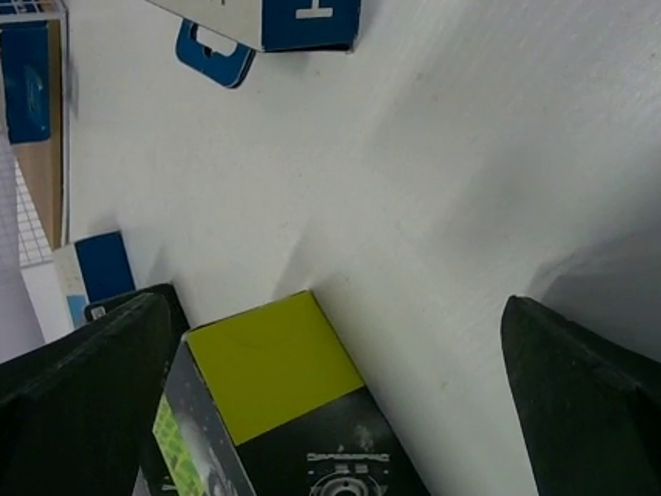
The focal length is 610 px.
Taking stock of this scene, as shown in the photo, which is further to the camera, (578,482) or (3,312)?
(3,312)

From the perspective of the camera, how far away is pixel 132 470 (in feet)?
0.41

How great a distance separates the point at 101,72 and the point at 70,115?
12.1 cm

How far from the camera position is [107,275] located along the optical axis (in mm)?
448

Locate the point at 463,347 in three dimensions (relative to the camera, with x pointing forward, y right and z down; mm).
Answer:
(175, 38, 28)

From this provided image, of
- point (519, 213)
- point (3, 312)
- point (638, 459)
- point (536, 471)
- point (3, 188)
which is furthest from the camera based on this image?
point (3, 312)

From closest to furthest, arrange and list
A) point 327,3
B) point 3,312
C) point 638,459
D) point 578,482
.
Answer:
point 638,459, point 578,482, point 327,3, point 3,312

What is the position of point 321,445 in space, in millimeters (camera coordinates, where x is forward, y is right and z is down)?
(204, -3, 65)

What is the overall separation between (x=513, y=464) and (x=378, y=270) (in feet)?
0.23

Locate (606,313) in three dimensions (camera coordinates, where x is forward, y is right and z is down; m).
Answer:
(0.134, 0.061, 0.014)

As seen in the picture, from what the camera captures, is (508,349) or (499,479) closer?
(508,349)

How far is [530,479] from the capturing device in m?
0.17

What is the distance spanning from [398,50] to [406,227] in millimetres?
51

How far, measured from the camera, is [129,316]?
0.12 meters

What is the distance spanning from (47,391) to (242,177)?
18.3 cm

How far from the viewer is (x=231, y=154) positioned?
269 mm

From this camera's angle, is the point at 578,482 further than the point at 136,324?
No

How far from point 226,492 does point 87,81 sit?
33.2 centimetres

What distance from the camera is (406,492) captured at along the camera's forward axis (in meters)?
0.20

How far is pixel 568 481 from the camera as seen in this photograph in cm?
10.4

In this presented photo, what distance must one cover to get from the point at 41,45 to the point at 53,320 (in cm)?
51.1

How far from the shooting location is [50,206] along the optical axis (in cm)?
59.2

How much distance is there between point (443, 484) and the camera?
0.20m
